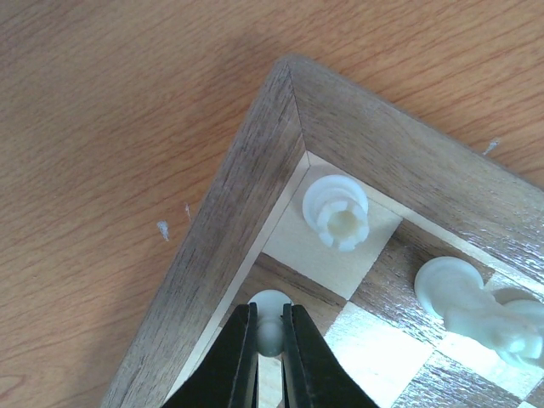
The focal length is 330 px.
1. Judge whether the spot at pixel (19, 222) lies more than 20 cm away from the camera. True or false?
false
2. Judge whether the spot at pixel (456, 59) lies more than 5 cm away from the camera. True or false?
true
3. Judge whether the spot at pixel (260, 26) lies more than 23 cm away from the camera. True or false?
false
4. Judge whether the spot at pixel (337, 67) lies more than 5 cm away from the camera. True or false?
true
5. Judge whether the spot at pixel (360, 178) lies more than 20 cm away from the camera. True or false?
false
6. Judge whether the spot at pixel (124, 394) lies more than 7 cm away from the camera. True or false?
true
